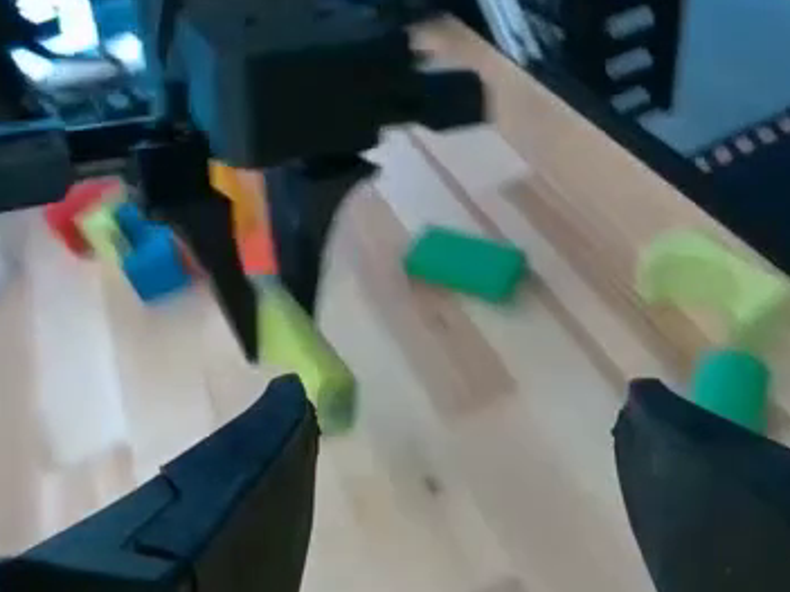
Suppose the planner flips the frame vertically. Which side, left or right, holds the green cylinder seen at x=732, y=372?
Right
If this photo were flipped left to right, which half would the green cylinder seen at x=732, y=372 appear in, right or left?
Left
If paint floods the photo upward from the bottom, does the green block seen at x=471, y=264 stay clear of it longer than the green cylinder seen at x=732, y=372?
Yes
